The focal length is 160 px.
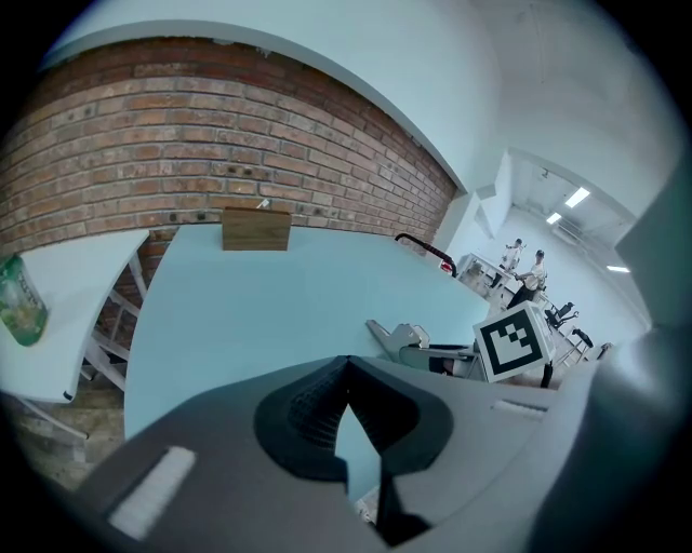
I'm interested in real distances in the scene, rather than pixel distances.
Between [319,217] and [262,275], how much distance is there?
20.01 inches

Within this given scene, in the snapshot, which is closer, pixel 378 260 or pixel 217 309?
pixel 217 309

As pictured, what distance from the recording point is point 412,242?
141.2 centimetres

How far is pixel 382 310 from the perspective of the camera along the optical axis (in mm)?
381

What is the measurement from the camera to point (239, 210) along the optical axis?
0.37 metres

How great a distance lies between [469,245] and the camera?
2.65 metres

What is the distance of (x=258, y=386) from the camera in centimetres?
6.2

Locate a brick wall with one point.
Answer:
(161, 140)

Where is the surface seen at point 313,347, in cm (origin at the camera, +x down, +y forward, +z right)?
(11.6, 24.5, -4.8)

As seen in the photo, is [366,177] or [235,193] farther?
[366,177]

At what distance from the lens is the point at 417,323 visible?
0.38m

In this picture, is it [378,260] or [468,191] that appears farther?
[468,191]

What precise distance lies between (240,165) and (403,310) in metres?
0.71

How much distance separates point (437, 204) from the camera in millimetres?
1310

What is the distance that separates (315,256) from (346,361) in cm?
44.4

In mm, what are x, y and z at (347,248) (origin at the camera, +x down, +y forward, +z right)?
(-108, 662, 19)

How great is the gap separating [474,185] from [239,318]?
2.00 meters

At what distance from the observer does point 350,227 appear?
912 millimetres

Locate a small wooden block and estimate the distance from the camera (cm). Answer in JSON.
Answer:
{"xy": [256, 229], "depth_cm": 40.6}
